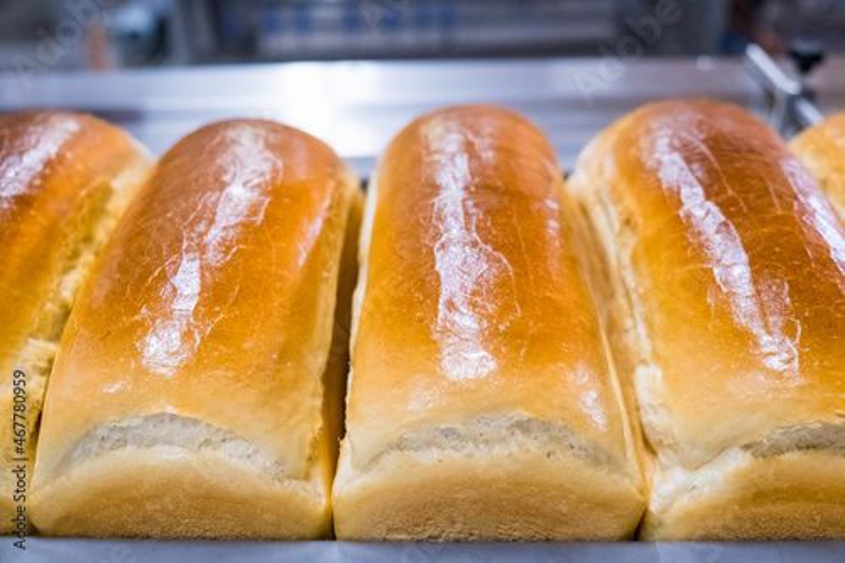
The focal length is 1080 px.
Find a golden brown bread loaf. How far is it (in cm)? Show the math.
Position in the image: (479, 352)
Endpoints: (452, 109), (499, 538)
Size in the image = sqrt((499 - 452)^2 + (538 - 109)^2) = 432 px
Physical size ≈ 20.0 cm
Depth = focal length * physical size / size in the image = 1080 * 20.0 / 432 = 50.0 cm
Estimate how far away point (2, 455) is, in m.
0.504
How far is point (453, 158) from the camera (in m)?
0.602
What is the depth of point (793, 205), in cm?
55.6
